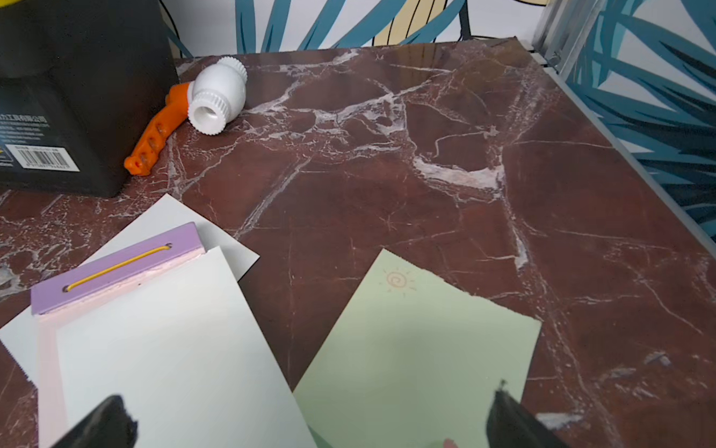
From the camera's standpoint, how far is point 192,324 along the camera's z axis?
0.178 metres

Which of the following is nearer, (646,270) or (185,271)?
(185,271)

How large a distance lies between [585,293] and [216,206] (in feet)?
0.770

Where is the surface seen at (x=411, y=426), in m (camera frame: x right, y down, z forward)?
(0.023, 0.086, 0.177)

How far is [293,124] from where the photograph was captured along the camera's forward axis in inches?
12.11

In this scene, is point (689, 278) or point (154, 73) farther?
point (154, 73)

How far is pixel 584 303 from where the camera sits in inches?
8.99

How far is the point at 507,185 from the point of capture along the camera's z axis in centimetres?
28.2

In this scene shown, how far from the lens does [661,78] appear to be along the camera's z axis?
1.170 feet

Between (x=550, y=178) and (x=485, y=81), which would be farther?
(x=485, y=81)

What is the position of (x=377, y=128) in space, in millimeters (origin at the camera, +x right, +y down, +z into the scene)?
(14, -77, 313)

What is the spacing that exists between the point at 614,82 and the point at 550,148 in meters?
0.163

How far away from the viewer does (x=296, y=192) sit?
0.853 ft

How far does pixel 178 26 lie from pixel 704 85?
1.589 feet

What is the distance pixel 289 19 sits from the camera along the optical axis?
39.0 cm

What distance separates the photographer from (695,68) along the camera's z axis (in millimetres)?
329

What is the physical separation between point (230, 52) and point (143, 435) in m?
0.378

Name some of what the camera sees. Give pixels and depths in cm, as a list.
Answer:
- loose green page [413, 363]: 19.4 cm
